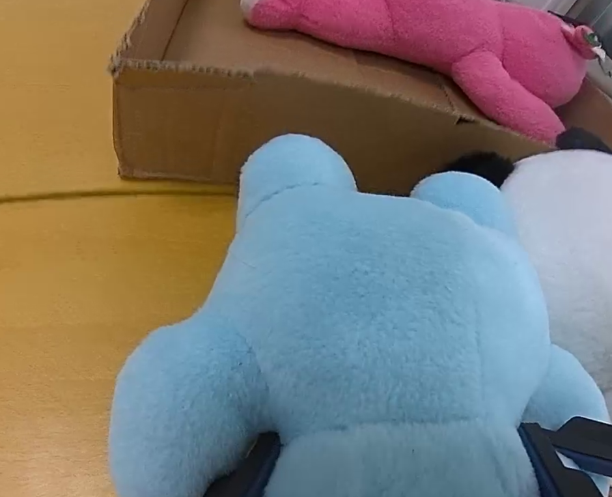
Query: distance camera the point at [348, 155]
A. 22 cm
B. 11 cm
Result: A.
Query: What's the camera depth reading for the point at [341, 492]?
A. 13 cm
B. 42 cm
C. 24 cm
D. 8 cm
Result: D.
Query: Let me know the depth of the point at [175, 398].
A. 9 cm
B. 16 cm
C. 5 cm
D. 3 cm
Result: A.
Query: How far off is the point at [485, 362] from whoever took this picture?
A. 17 cm
B. 9 cm
Result: B.
Query: the depth at the point at [562, 104]?
A. 23 cm
B. 39 cm
C. 14 cm
Result: B.
Query: Need depth of the point at [131, 441] from the camera.
A. 6 cm
B. 8 cm
C. 4 cm
Result: B.
Query: Camera distance of the point at [104, 235]?
A. 31 cm
B. 21 cm
C. 46 cm
Result: B.
